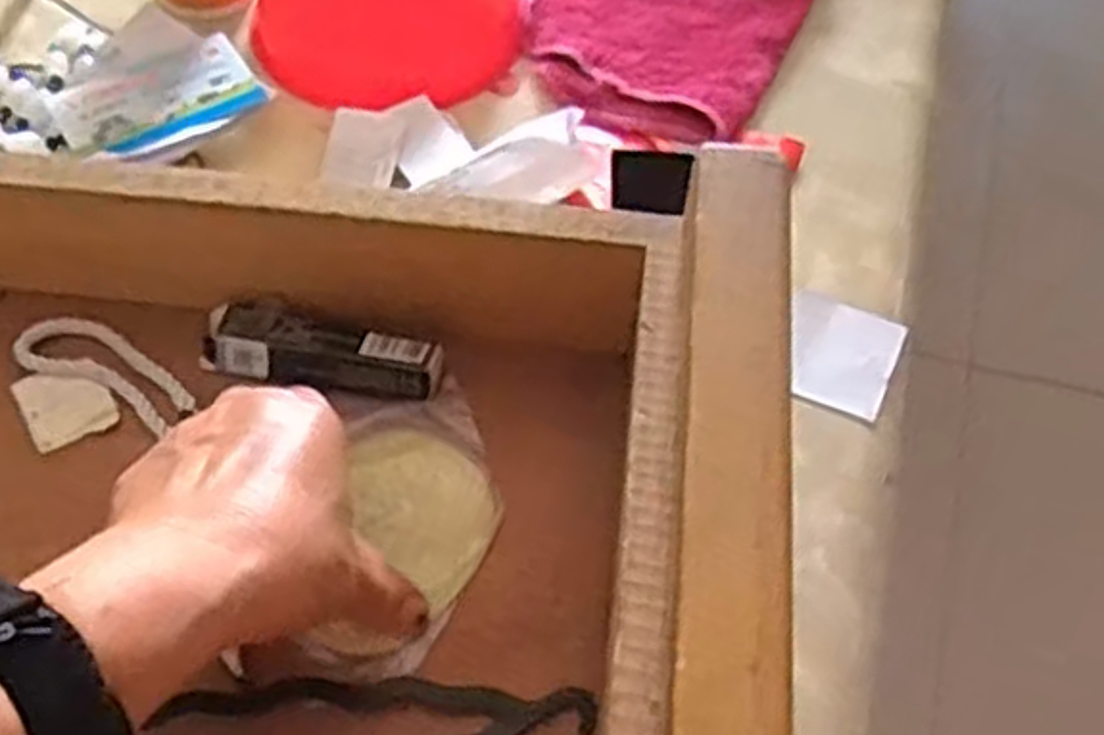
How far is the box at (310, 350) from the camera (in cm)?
47.8
